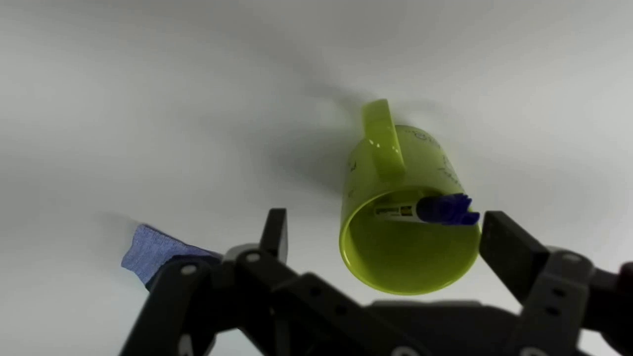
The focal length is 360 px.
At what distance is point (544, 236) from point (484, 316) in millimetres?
293

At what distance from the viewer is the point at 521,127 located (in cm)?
28.3

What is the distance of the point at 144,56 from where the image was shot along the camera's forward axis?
28.1cm

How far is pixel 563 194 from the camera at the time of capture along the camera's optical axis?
0.309 meters

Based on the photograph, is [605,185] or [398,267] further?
[605,185]

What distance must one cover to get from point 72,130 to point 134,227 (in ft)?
0.365

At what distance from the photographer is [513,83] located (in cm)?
26.6

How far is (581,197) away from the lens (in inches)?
12.18

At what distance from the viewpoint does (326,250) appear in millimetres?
367

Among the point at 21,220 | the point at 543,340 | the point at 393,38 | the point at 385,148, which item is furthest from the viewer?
the point at 21,220

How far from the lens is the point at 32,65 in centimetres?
29.4

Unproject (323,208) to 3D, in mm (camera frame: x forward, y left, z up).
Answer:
(340, -5, -27)

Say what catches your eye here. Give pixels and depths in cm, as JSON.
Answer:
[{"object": "pen", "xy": [442, 209], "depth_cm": 19.4}]

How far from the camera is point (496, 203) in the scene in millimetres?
320

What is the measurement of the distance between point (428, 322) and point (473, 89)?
226 millimetres

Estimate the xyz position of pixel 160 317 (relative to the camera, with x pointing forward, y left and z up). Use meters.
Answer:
(0.089, 0.038, -0.034)

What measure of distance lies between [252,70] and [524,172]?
0.777 feet

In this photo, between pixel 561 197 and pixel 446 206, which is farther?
pixel 561 197
